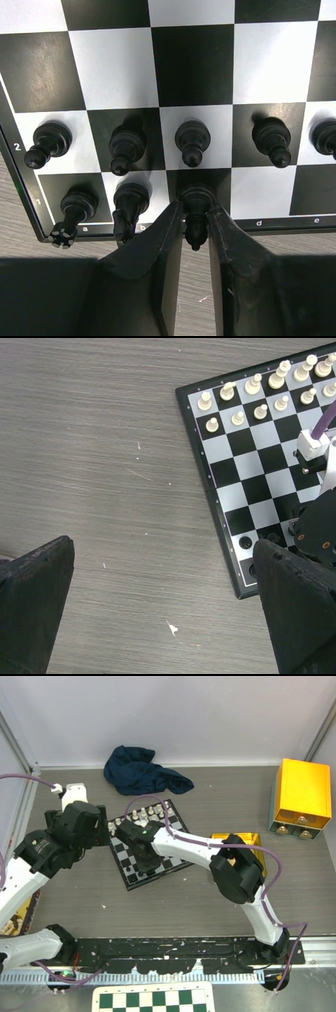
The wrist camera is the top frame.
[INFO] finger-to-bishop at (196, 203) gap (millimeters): 5
